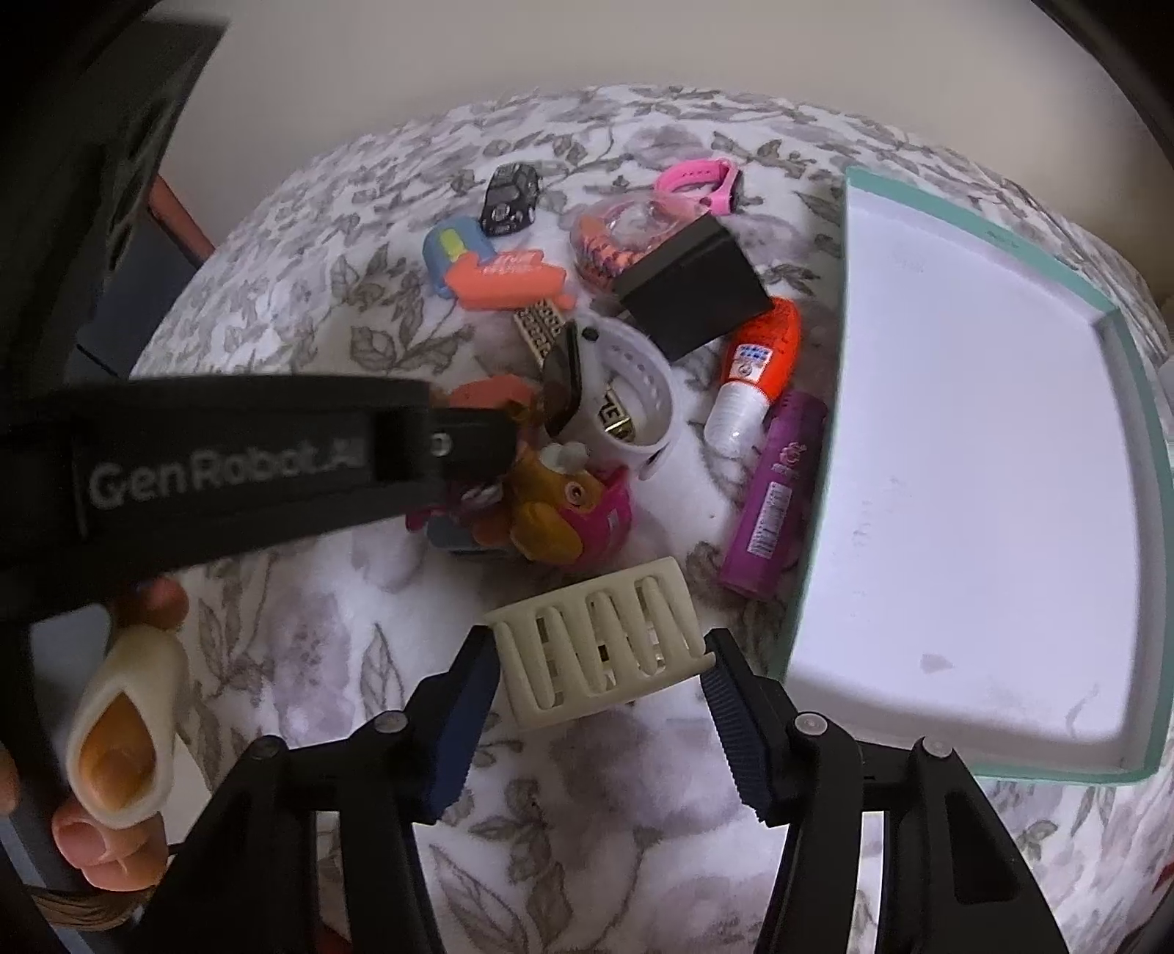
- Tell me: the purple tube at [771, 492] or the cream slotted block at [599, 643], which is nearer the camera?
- The cream slotted block.
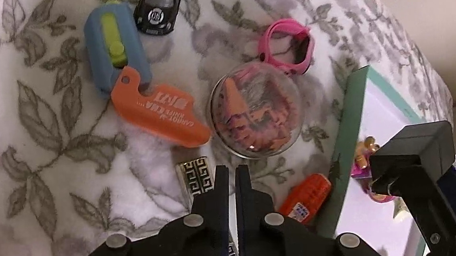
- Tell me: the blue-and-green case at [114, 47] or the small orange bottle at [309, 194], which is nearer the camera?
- The blue-and-green case.
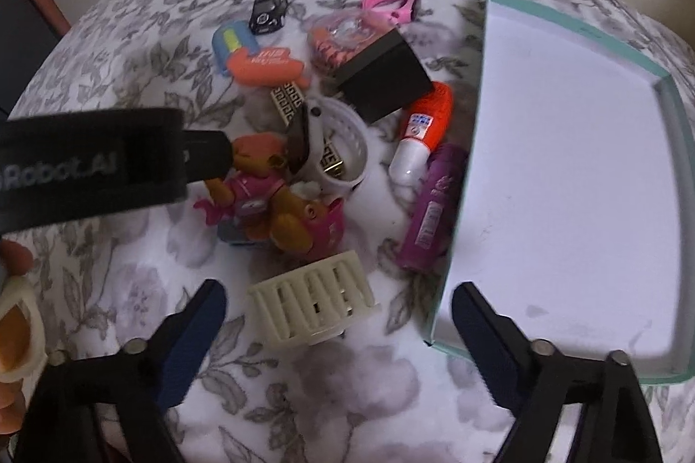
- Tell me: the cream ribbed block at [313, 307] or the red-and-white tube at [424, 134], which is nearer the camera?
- The cream ribbed block.
